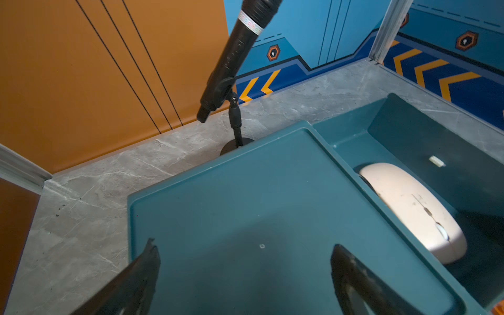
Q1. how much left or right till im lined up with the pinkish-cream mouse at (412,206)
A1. Measured left/right from the fingertips, the pinkish-cream mouse at (412,206) sits 17.1cm to the right.

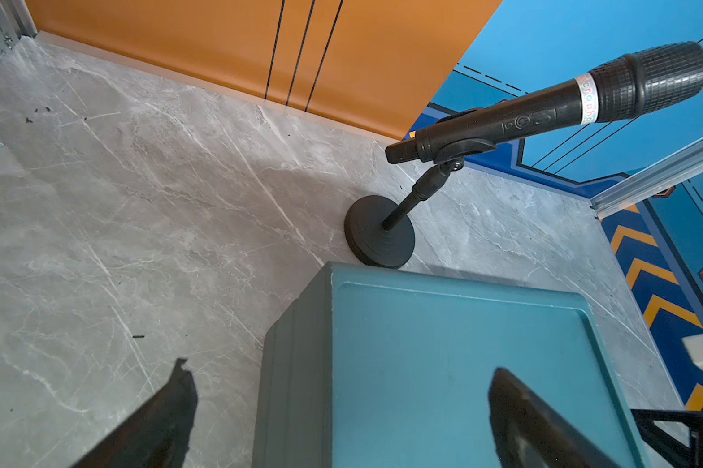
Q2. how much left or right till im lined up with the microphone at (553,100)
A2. Measured left/right from the fingertips, the microphone at (553,100) sits 16.7cm to the right.

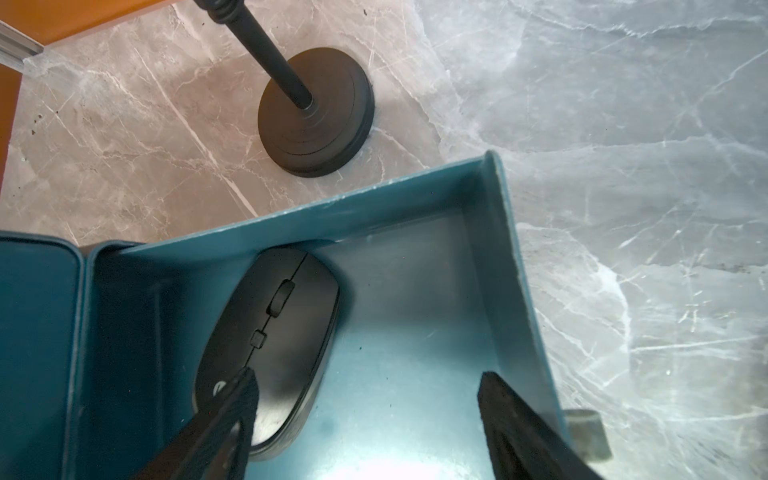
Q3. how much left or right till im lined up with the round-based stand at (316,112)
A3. Measured left/right from the fingertips, the round-based stand at (316,112) sits 5.5cm to the left.

